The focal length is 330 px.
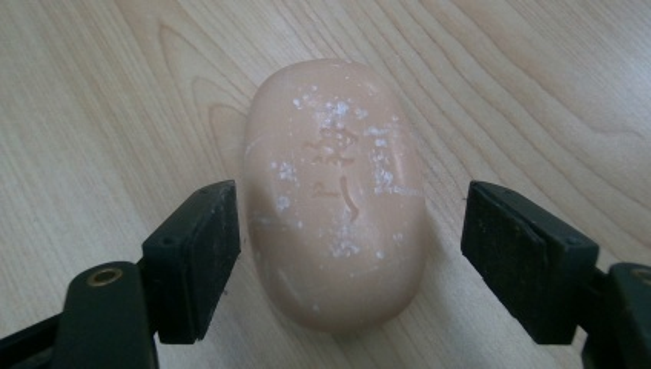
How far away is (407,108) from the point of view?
134 millimetres

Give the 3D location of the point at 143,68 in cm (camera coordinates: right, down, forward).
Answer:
(-7.7, -4.9, 14.0)

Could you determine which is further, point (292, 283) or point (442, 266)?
point (442, 266)

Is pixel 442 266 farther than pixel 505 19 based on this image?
No

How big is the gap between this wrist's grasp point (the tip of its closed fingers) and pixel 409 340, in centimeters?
5.1

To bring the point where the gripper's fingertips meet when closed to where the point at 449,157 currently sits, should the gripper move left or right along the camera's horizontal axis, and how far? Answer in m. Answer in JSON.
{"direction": "right", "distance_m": 0.039}

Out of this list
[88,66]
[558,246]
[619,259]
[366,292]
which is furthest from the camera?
[88,66]

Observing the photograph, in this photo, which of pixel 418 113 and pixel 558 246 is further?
pixel 418 113

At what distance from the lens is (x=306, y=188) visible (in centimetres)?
9.9

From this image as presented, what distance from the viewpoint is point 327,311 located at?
0.10 m

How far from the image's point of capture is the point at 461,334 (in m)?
0.11

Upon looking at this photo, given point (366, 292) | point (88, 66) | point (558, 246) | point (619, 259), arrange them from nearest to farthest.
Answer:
1. point (558, 246)
2. point (366, 292)
3. point (619, 259)
4. point (88, 66)

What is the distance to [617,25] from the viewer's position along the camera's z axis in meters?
0.14

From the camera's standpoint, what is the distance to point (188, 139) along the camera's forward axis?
132mm

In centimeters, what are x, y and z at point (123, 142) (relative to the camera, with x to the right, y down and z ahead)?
(-8.0, -1.7, 13.3)

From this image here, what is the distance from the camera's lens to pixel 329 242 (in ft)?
0.31

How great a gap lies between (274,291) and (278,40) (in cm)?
10.3

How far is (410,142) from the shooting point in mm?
107

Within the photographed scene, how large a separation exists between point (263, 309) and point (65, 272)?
2.92 inches

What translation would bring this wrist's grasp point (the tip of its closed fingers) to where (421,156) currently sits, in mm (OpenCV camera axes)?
(29, -17, 17)

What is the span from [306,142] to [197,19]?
8.9cm

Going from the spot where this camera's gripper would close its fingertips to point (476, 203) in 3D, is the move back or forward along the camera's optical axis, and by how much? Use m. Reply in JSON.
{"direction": "back", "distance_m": 0.025}

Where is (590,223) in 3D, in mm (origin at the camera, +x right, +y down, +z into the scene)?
(98, 15, 122)

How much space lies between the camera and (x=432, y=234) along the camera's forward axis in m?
0.12

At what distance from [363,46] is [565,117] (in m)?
0.09

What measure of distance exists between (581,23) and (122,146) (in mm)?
199

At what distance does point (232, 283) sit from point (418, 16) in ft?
0.44
